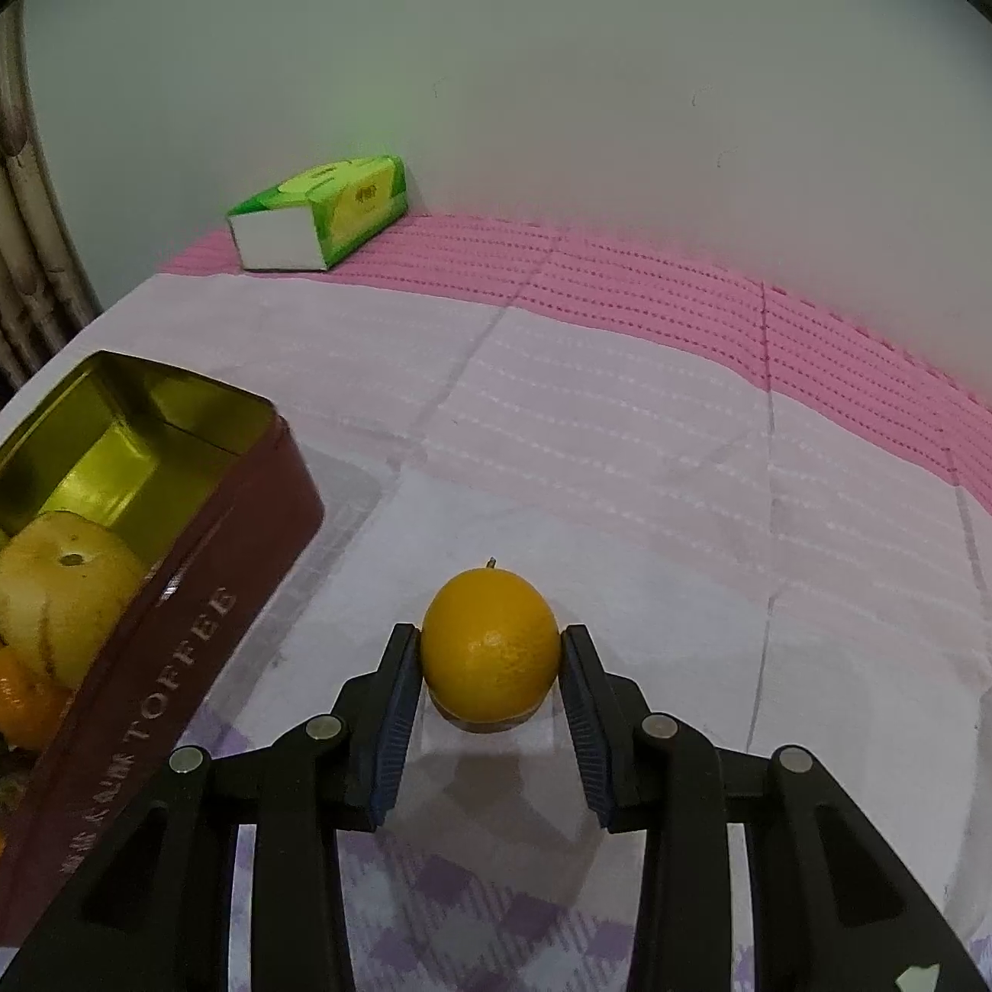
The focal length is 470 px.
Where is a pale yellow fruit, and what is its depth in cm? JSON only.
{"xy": [489, 639], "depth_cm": 10.2}
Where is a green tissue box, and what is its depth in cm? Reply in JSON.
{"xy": [315, 218], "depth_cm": 26.6}
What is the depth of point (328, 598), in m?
0.151
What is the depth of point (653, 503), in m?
0.172
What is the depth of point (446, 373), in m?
0.218
